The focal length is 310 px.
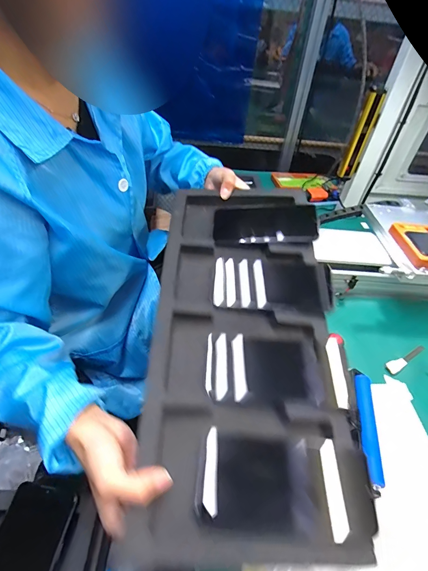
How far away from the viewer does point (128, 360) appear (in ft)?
2.155

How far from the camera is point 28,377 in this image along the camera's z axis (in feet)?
1.181

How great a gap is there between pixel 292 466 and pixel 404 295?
0.516 m

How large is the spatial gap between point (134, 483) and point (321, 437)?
0.630ft

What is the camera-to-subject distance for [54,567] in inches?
13.49

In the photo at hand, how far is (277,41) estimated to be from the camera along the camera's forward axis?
203.8cm

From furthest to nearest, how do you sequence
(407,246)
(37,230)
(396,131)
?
(396,131) → (407,246) → (37,230)

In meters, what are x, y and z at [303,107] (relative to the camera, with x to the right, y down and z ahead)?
(0.314, -0.622, 1.072)

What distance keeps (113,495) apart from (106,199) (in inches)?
15.92

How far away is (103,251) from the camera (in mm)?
475

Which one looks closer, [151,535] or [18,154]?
[151,535]

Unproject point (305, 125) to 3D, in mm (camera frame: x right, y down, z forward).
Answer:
(336, -589, 1131)

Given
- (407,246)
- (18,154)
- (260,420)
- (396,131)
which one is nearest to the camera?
(260,420)

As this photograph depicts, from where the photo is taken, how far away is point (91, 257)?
46.7cm

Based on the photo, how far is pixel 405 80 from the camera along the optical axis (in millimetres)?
665

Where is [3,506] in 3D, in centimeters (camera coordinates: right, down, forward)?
(-25.8, 27.0, 37.5)

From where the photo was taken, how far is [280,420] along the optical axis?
330mm

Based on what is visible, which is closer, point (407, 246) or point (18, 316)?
point (18, 316)

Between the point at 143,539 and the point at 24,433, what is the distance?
2.011 ft

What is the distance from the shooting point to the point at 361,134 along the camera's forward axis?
724 mm

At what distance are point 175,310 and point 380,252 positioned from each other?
0.580m

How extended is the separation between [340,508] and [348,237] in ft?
2.010

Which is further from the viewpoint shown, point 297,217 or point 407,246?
point 407,246
